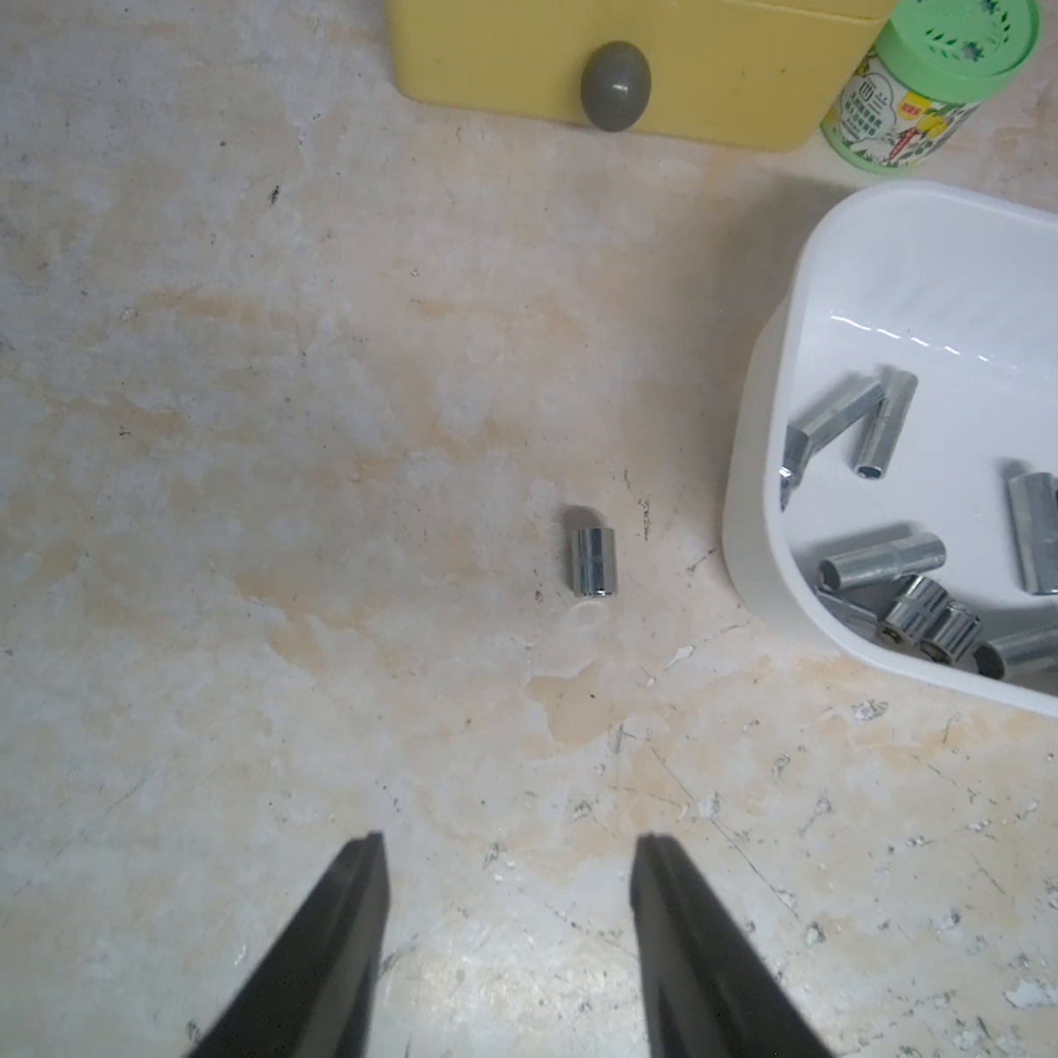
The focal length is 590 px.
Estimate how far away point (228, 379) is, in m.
0.25
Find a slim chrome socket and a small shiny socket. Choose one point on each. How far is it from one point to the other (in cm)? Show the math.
Slim chrome socket: pixel (879, 563), depth ≈ 24.2 cm
Small shiny socket: pixel (903, 383), depth ≈ 26.0 cm
Gap across the image ≈ 7.6 cm
Depth gap = 26.0 - 24.2 = 1.8 cm
Distance = √(gap across the image² + depth gap²) = √(7.6² + 1.8²) = 7.8 cm
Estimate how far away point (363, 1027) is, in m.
0.08
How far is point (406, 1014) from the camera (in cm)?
21.4
